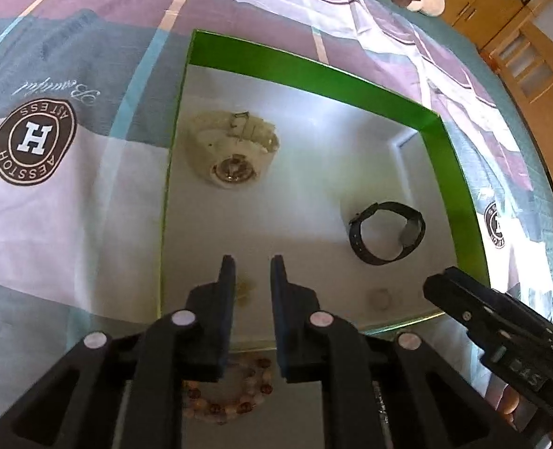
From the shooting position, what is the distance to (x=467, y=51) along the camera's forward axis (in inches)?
34.49

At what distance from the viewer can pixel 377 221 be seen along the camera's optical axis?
0.269 metres

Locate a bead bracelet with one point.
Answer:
(224,394)

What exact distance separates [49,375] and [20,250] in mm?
138

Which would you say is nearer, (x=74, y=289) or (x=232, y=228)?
(x=74, y=289)

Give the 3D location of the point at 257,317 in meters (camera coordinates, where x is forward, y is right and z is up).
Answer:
(0.192, -0.012, -0.064)

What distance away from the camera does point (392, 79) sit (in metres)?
0.389

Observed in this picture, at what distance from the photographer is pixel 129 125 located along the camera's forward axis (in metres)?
0.195

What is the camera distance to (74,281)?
14.7 cm

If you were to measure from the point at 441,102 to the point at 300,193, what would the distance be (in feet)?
1.161

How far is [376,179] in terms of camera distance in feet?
0.947

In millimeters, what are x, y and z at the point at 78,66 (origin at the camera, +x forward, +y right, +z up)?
(185, -178, 139)

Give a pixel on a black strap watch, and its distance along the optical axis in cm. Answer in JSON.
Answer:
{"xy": [386, 232], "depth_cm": 26.9}

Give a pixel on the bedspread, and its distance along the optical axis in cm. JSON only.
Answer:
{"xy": [17, 243], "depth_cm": 13.3}

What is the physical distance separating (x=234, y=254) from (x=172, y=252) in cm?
4.2

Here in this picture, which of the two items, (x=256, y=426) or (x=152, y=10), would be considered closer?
(x=256, y=426)

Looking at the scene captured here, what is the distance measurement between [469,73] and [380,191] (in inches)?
30.27

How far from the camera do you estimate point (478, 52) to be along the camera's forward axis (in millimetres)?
1048

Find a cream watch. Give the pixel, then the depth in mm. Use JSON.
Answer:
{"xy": [233, 155], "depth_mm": 184}

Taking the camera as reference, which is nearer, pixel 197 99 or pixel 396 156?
pixel 197 99

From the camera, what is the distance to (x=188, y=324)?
79mm

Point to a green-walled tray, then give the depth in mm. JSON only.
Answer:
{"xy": [313, 72], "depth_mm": 214}
